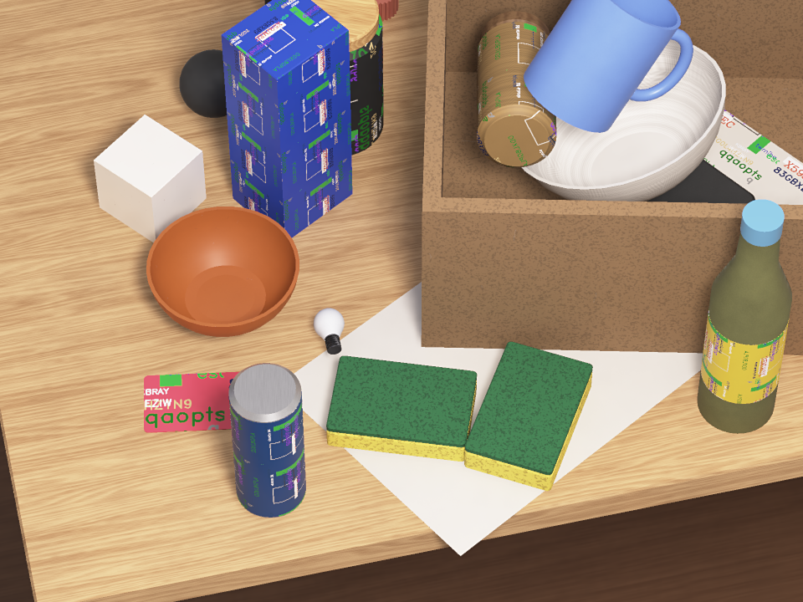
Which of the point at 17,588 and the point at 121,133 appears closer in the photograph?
the point at 121,133

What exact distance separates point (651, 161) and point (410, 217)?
201 mm

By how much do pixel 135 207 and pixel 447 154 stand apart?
26.5 cm

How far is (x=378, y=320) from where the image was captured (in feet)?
7.986

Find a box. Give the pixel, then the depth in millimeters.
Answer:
(288, 112), 2363 millimeters

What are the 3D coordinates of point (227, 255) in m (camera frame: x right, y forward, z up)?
(-0.139, 2.462, 0.036)

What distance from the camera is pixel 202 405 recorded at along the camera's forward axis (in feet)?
7.820

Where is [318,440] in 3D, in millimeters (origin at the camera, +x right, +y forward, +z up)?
(-64, 2365, -107)

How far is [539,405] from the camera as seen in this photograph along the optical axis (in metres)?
2.349

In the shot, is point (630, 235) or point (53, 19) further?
point (53, 19)

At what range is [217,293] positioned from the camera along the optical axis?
2446mm

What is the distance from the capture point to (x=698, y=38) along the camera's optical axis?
2.547 metres

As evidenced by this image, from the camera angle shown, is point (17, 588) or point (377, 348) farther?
point (17, 588)

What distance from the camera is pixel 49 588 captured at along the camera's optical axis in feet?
7.495

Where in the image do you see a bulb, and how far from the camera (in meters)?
[329,329], 2.404 meters

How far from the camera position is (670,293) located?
7.725 feet

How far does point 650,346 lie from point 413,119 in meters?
0.304

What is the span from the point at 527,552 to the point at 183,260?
2.551 feet

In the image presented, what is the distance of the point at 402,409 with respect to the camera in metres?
2.350
